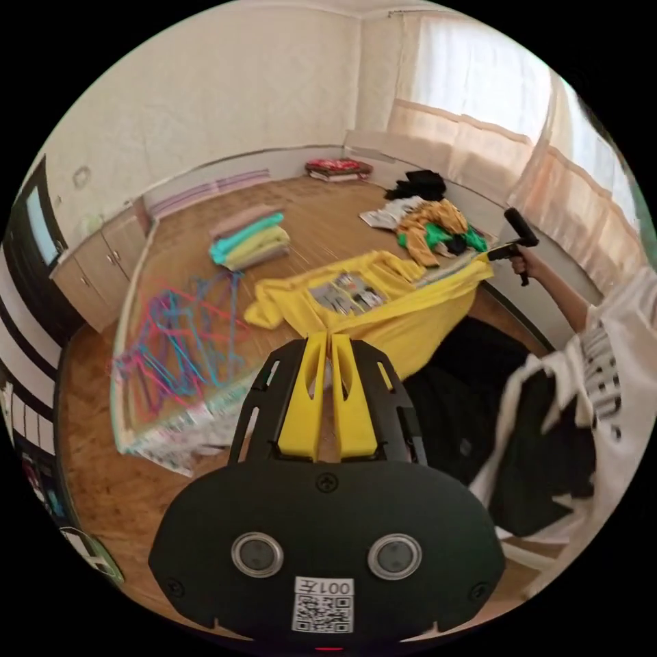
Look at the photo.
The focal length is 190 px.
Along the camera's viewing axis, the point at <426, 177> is 115.2cm out.
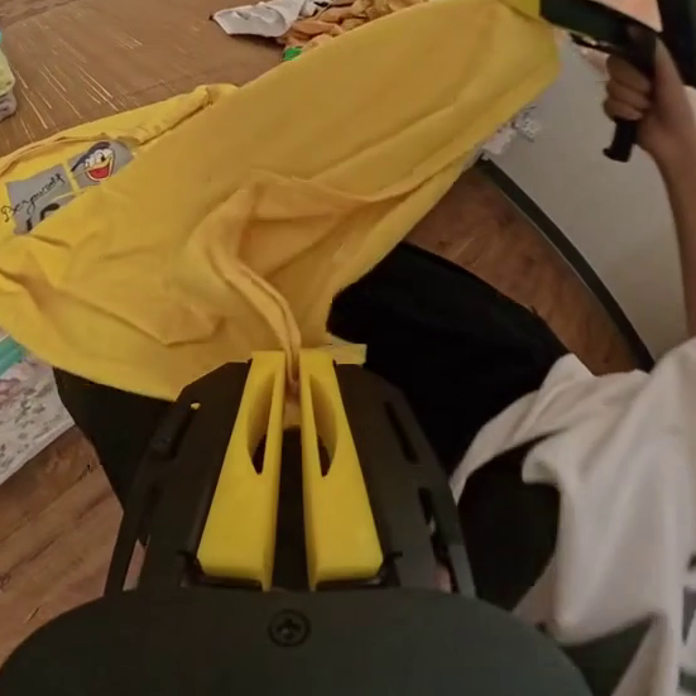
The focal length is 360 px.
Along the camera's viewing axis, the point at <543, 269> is 153.9cm out.
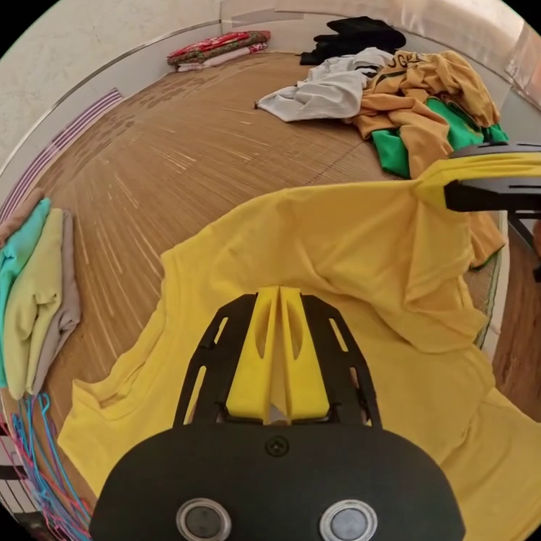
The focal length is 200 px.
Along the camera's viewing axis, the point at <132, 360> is 18.6cm out.
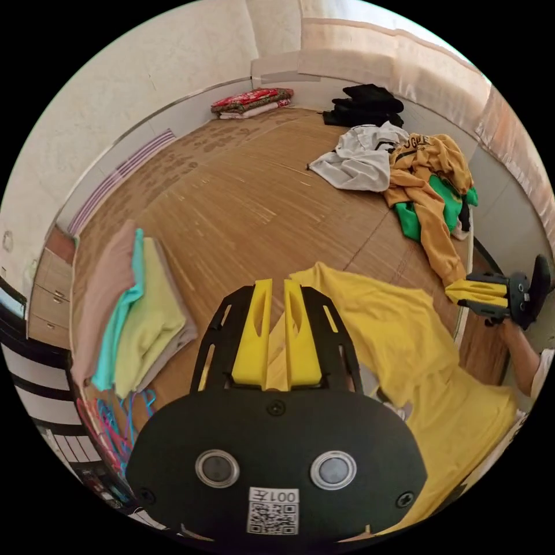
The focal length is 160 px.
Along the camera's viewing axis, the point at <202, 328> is 29.5cm out.
